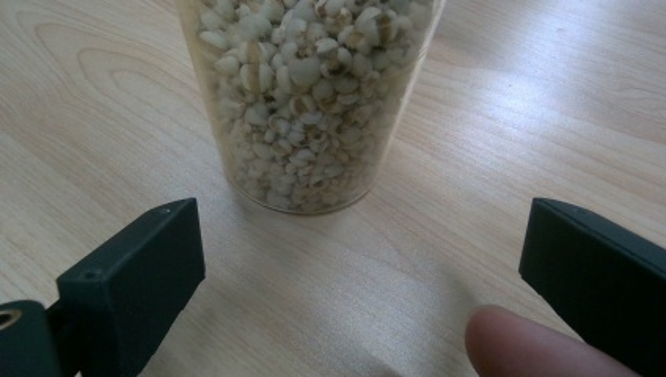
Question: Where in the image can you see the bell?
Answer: I don't see the bell anywhere in the frame.

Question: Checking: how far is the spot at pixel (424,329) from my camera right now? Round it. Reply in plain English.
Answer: About 13 centimeters.

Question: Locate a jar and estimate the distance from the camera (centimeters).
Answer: (310,101), 10 centimeters

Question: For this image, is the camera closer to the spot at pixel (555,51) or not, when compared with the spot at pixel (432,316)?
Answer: No.

